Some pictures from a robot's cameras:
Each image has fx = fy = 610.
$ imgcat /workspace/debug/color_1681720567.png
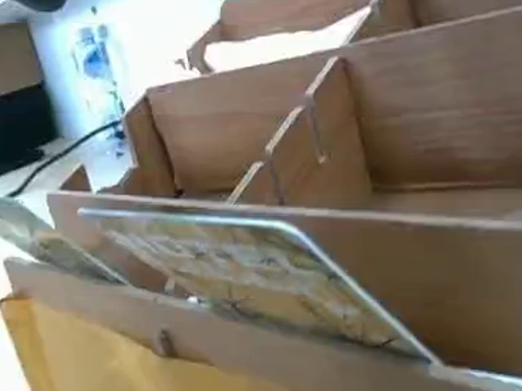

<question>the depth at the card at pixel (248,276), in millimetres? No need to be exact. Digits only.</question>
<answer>108</answer>
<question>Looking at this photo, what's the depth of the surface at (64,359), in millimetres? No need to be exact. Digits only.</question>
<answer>209</answer>
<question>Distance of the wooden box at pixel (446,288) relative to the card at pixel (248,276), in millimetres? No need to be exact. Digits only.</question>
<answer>43</answer>
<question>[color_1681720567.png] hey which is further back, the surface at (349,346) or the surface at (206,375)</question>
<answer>surface at (206,375)</answer>
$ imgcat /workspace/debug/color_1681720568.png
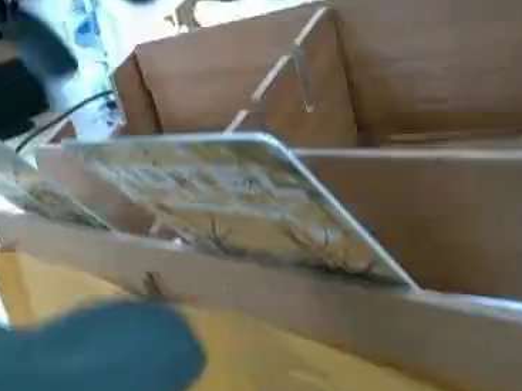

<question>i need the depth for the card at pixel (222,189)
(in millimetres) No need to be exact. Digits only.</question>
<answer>102</answer>
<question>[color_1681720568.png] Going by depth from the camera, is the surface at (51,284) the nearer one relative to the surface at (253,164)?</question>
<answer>no</answer>
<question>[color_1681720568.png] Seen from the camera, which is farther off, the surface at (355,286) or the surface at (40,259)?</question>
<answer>surface at (40,259)</answer>
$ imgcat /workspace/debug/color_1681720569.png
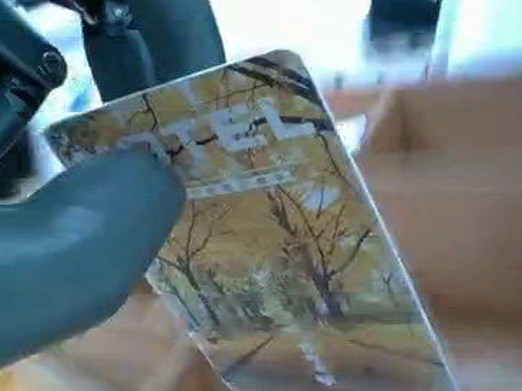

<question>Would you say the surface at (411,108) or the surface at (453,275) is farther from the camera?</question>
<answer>surface at (411,108)</answer>
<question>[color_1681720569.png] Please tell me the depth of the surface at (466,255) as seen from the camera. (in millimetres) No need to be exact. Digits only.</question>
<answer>206</answer>
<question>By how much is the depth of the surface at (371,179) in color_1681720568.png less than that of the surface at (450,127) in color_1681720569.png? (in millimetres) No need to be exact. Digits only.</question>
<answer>110</answer>
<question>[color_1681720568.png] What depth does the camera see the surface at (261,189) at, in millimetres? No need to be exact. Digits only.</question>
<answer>96</answer>
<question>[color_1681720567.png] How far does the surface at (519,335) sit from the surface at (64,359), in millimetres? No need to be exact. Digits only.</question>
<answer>148</answer>
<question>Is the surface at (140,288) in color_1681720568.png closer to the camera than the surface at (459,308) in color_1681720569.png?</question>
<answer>yes</answer>
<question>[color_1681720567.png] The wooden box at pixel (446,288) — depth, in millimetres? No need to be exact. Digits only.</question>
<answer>128</answer>
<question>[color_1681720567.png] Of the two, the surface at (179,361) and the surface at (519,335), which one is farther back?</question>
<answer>surface at (179,361)</answer>
